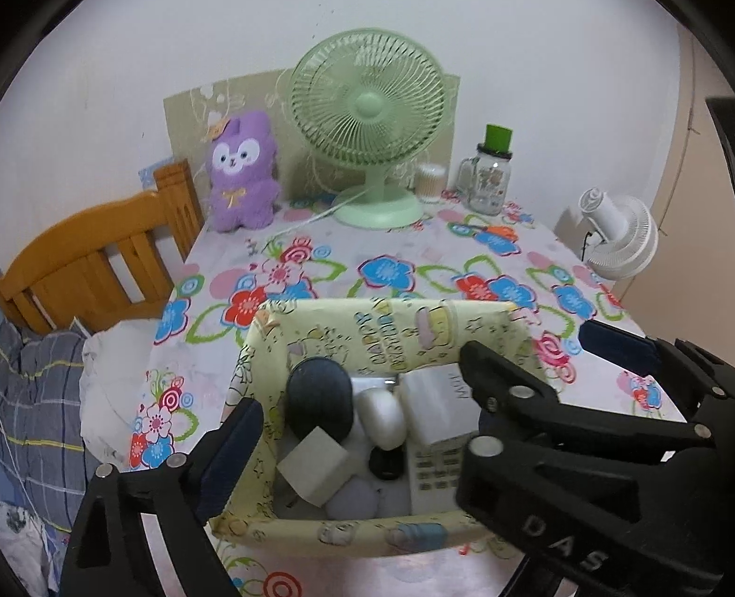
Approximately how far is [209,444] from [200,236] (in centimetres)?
51.5

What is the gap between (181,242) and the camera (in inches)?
20.53

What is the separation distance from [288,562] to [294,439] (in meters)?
0.103

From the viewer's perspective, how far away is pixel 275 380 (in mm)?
203

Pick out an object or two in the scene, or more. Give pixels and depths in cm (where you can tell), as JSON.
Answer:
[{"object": "white fan", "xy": [620, 237]}, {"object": "yellow cartoon-print box", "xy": [385, 321], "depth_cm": 20.8}, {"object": "glass mug jar", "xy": [491, 181]}, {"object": "cotton-swab jar", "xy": [430, 181], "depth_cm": 54.3}, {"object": "white oval case", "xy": [382, 415], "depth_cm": 19.0}, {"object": "green fan", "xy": [368, 134], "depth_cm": 33.8}]

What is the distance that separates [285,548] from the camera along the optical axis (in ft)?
0.287

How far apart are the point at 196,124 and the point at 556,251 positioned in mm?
733

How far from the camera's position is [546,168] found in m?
0.637

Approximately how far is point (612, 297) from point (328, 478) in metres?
0.514

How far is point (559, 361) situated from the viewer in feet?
0.903

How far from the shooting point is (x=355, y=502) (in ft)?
0.559

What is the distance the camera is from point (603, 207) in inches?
21.75

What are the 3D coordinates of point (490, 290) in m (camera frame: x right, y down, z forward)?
(0.165, -0.012, 0.365)

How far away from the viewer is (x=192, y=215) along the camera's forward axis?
495mm

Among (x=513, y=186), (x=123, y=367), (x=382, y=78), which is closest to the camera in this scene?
(x=382, y=78)

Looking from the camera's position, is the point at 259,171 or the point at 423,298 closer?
the point at 423,298

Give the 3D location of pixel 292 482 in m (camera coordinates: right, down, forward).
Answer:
(-0.051, 0.123, 0.162)
